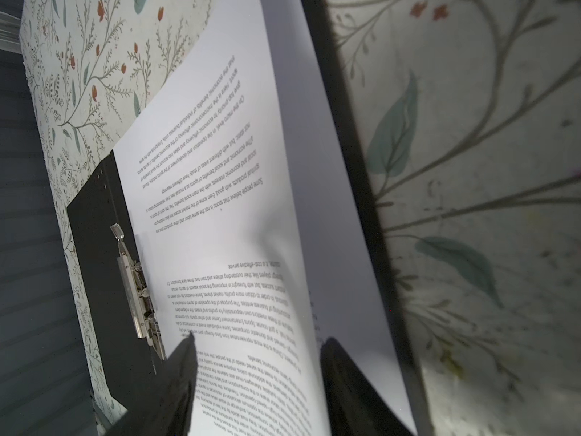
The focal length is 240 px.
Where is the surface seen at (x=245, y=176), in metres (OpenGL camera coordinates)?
(-0.025, 0.022, -0.131)

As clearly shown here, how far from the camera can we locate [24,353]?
423mm

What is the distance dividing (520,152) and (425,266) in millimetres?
41

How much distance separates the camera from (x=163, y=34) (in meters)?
0.156

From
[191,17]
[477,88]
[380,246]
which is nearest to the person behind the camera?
[477,88]

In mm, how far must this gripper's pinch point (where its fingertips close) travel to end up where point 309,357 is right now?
39

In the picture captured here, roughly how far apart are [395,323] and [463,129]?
0.225 ft

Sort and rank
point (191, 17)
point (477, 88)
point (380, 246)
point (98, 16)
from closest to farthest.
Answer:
1. point (477, 88)
2. point (380, 246)
3. point (191, 17)
4. point (98, 16)

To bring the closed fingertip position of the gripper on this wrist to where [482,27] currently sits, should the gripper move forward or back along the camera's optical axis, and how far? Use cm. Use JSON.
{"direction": "back", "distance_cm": 1.9}

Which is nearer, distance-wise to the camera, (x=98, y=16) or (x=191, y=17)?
(x=191, y=17)

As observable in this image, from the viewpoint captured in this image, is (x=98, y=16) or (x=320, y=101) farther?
(x=98, y=16)

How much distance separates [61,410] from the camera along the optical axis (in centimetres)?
46.4

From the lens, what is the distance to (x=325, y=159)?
4.13 inches

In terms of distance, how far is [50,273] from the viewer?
45.9 cm

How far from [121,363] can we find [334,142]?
0.392 metres

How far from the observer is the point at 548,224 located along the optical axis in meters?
0.076

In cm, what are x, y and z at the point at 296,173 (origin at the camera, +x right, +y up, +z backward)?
(0.2, 1.9, -11.4)

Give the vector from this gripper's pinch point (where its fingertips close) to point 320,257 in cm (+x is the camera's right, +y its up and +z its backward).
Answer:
(2.6, 3.2, -2.0)

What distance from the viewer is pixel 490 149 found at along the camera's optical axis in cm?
7.9

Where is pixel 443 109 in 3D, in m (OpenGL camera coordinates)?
(0.048, 0.032, -0.083)

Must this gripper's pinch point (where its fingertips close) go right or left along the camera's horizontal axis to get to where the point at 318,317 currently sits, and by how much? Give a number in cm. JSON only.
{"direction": "right", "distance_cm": 2.6}

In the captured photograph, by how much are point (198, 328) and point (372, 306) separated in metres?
0.139

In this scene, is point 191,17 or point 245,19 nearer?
point 245,19

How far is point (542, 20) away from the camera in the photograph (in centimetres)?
7.0

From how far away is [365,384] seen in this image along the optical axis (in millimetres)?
74

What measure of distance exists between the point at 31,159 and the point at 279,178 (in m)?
0.632

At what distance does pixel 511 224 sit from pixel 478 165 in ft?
0.060
